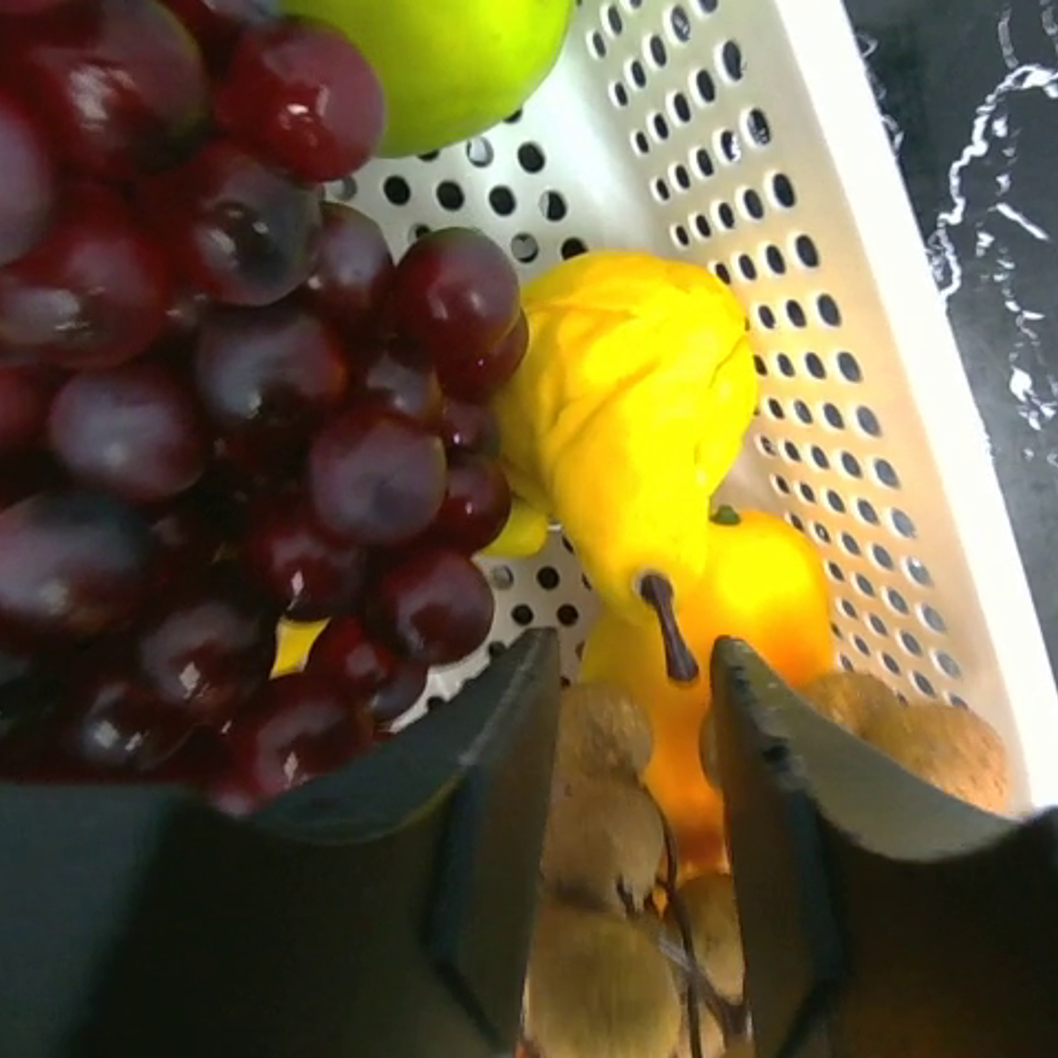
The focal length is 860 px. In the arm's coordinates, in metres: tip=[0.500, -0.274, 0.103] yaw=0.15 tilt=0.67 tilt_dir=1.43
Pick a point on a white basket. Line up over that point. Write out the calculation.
White basket: at (699, 131)
Where the gripper would land: (629, 637)
Offset right in the image ~ 0.020 m
Offset up in the image ~ 0.093 m
Image right, in the arm's axes = (cos(yaw), sin(yaw)) = (cos(0.15), sin(0.15)) = (0.989, 0.149)
Image up, in the arm's axes = (-sin(yaw), cos(yaw)) = (-0.149, 0.989)
Move = offset right * image right + offset up * image up = 0.020 * (0.989, 0.149) + 0.093 * (-0.149, 0.989) = (0.006, 0.095) m
Target = tip + move = (0.500, -0.274) + (0.006, 0.095) = (0.506, -0.179) m
Distance to move = sqrt(0.006**2 + 0.095**2) = 0.095 m
Already lined up (within 0.02 m)? 0.095 >= 0.02, so no
